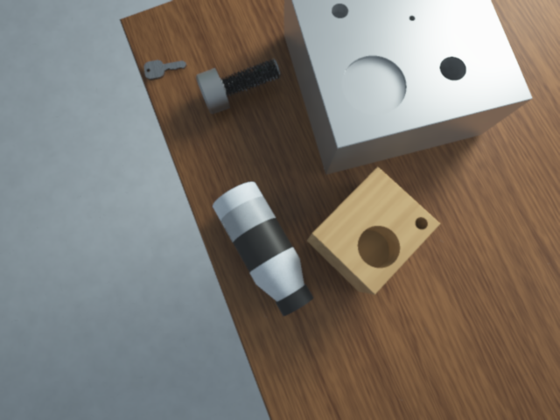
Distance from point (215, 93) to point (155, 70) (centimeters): 8.6
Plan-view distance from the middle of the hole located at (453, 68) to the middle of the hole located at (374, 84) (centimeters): 6.5
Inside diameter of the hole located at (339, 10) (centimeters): 1.4
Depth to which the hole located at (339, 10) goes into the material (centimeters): 1.0
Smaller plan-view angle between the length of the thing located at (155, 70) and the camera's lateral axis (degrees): 12
